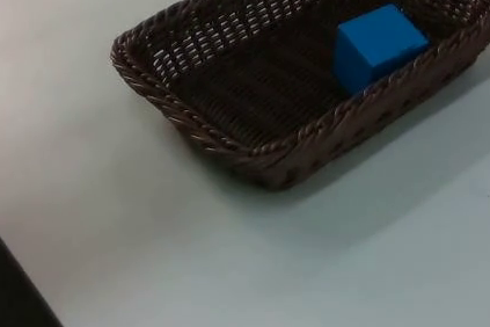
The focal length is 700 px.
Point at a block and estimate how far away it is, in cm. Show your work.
Position in the image: (378, 43)
Opposite edges: (333, 70), (409, 20)
Size in the image = sqrt((409 - 333)^2 + (70 - 20)^2) = 91 px
True size ≈ 6.8 cm
Depth = focal length * true size / size in the image = 700 * 6.8 / 91 = 52.3 cm
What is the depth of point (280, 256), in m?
0.47
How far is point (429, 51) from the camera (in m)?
0.50
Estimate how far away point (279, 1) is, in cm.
61.0
